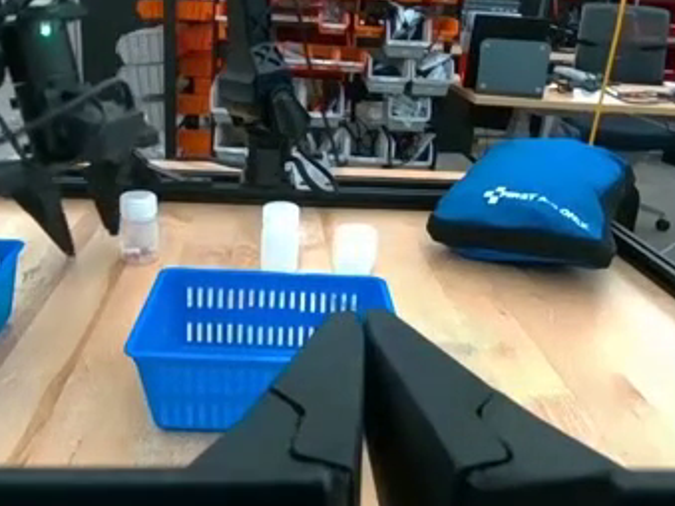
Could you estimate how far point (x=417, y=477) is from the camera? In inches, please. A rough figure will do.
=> 3 inches or so.
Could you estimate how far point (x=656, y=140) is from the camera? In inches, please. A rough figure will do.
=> 130 inches or so.
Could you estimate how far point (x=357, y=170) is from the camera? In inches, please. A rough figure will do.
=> 33 inches or so.
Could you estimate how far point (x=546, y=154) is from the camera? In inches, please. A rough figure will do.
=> 27 inches or so.
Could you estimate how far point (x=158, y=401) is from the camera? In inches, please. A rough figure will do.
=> 14 inches or so.
